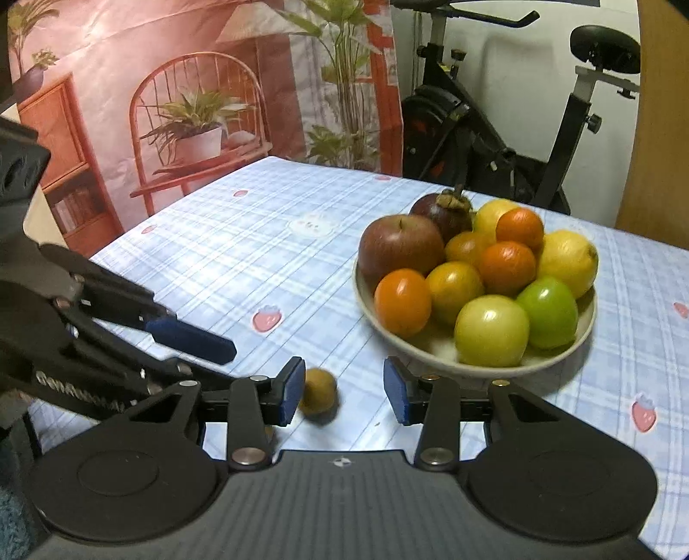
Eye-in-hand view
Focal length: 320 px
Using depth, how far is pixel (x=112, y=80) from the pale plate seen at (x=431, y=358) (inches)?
Measured in 3D, the distance from pixel (x=112, y=80) to the pale plate seen at (x=431, y=358) is 38.0 inches.
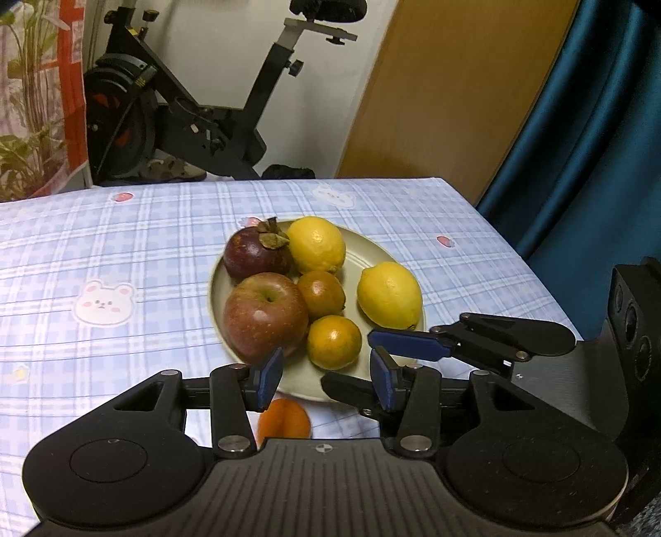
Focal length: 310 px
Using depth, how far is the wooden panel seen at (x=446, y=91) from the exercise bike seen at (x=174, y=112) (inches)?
Measured in 3D, the distance from the wooden panel seen at (x=446, y=91) to the exercise bike seen at (x=174, y=112) is 24.2 inches.
